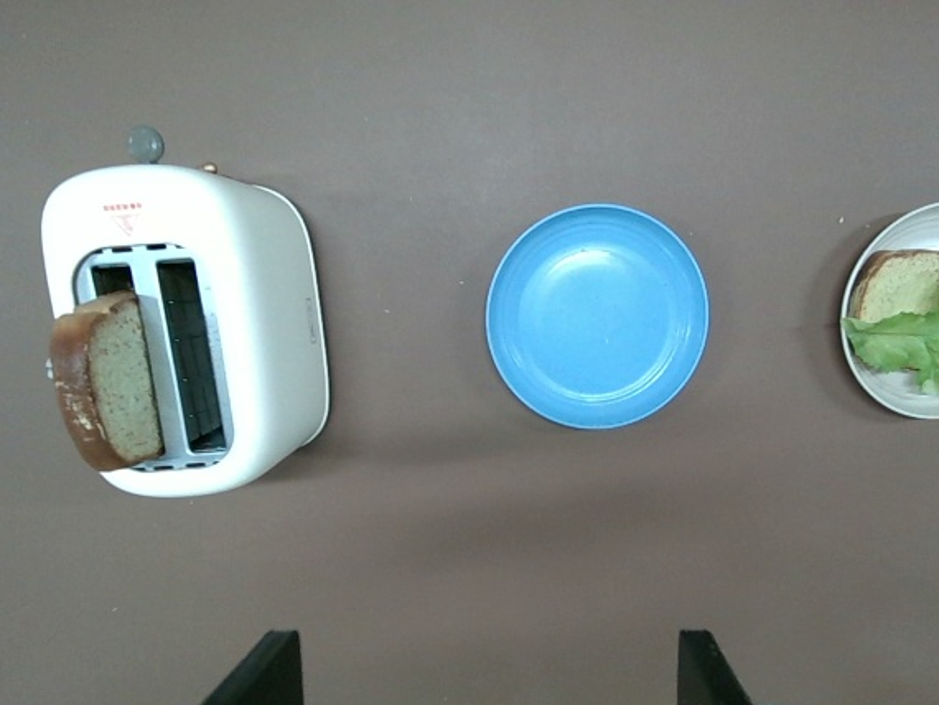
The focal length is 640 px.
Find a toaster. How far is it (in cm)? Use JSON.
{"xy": [210, 247], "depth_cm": 41.0}
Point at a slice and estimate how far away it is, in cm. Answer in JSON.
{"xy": [101, 363], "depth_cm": 37.3}
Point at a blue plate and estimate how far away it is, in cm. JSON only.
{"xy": [598, 308], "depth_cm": 58.2}
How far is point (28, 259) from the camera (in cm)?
55.9
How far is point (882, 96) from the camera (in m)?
0.56
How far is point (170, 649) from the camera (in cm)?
63.6
